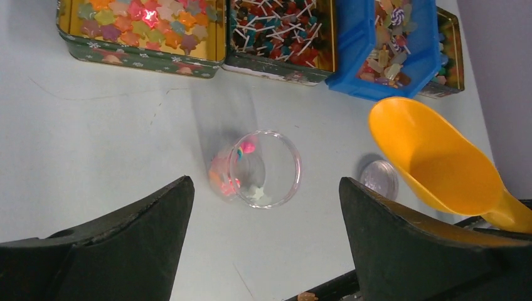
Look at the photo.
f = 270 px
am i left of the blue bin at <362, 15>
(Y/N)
Y
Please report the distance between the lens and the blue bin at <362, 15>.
Along the camera's viewing axis, the blue bin at <362, 15> is 375 millimetres out.
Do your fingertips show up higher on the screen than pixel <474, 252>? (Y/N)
Y.
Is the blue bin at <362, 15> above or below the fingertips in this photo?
The blue bin at <362, 15> appears above the fingertips in the photo.
